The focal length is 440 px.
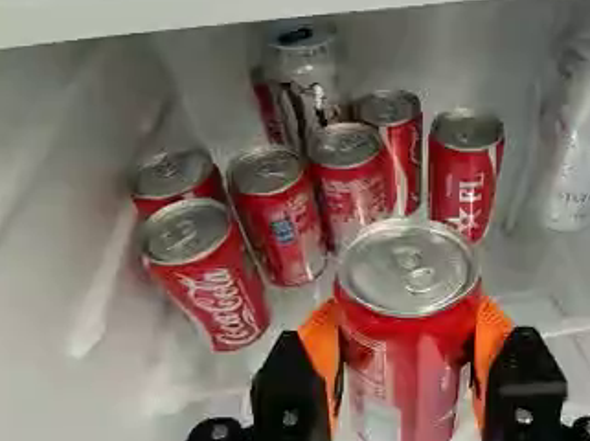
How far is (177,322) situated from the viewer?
1.219 ft

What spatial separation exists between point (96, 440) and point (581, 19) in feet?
1.573

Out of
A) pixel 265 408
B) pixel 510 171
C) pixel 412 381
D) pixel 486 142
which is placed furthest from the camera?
pixel 510 171

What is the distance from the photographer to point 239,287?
29.7 cm

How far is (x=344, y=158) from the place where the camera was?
0.310 metres

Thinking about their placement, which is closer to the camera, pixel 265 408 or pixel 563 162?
pixel 265 408

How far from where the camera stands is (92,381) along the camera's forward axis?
0.280 metres

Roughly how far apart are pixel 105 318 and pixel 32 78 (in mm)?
137

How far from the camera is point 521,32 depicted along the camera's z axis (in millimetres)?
403

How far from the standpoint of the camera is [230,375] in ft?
1.075

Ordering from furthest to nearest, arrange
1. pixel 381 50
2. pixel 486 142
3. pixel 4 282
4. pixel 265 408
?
pixel 381 50 > pixel 486 142 > pixel 4 282 > pixel 265 408

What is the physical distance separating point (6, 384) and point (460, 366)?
19.7cm

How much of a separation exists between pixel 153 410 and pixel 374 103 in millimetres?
279

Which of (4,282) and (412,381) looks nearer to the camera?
(412,381)

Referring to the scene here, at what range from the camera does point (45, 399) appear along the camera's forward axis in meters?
0.242

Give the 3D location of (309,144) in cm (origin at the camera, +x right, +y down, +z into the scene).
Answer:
(1.3, -5.6, 33.0)

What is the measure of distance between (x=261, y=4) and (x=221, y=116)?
33.6 centimetres

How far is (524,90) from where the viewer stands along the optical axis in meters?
0.441

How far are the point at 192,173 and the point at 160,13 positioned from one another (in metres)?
0.174

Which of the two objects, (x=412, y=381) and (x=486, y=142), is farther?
(x=486, y=142)

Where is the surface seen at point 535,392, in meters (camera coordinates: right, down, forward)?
(0.067, 0.049, 0.110)

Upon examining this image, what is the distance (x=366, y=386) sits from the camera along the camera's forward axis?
0.158 m

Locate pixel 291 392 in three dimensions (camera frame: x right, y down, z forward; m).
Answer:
(-0.001, 0.050, 0.128)
